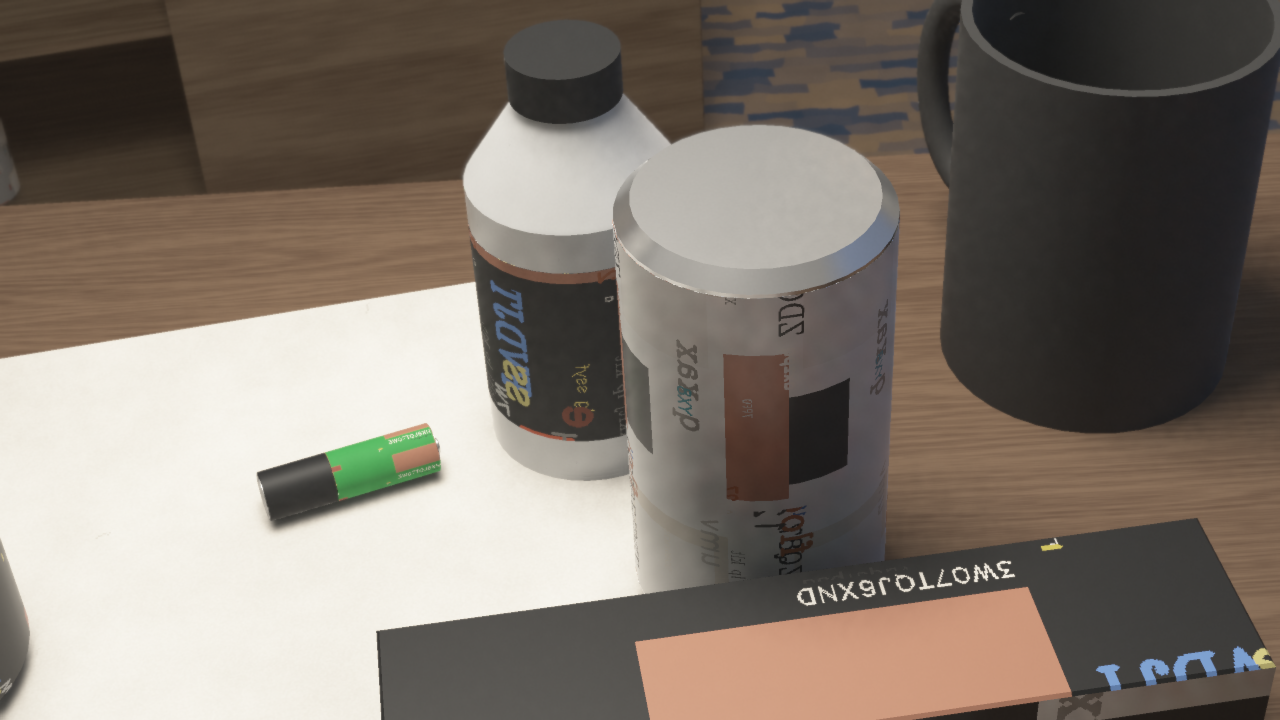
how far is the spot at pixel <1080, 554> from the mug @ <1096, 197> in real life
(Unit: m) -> 0.101 meters
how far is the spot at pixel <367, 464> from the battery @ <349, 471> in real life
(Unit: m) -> 0.005 meters
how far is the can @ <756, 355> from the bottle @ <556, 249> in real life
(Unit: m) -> 0.088 meters
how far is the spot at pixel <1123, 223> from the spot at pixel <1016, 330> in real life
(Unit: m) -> 0.049 meters
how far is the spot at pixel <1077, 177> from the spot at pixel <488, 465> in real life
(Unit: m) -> 0.183 meters
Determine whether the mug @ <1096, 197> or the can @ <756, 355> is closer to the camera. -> the can
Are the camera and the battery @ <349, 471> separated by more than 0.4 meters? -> yes
